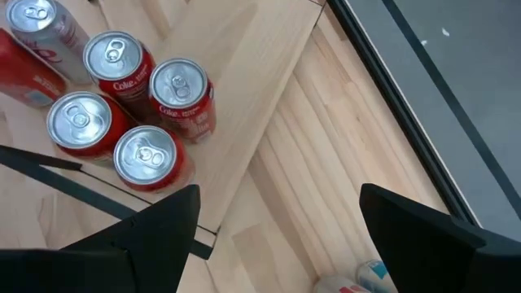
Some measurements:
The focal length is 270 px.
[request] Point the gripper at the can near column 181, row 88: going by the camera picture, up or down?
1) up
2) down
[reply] 1
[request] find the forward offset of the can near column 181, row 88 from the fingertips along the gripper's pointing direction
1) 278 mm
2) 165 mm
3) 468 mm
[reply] 2
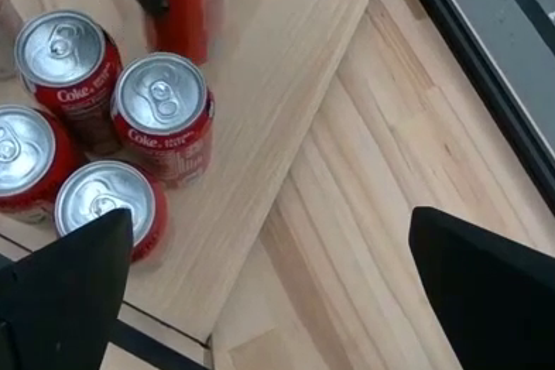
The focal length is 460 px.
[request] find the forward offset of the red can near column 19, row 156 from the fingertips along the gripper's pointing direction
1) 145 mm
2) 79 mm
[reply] 1
